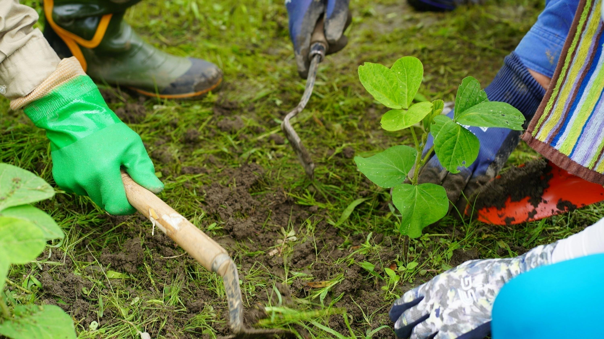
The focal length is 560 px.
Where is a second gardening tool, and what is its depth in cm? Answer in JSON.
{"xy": [307, 92], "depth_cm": 87.9}
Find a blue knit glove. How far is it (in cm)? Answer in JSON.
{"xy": [489, 138], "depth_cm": 77.8}
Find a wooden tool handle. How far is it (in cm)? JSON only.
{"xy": [177, 226], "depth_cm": 62.4}
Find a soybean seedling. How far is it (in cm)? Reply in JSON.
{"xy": [429, 123], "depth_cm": 64.8}
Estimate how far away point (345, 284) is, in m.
0.712
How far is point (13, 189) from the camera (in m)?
0.544
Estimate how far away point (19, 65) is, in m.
0.697
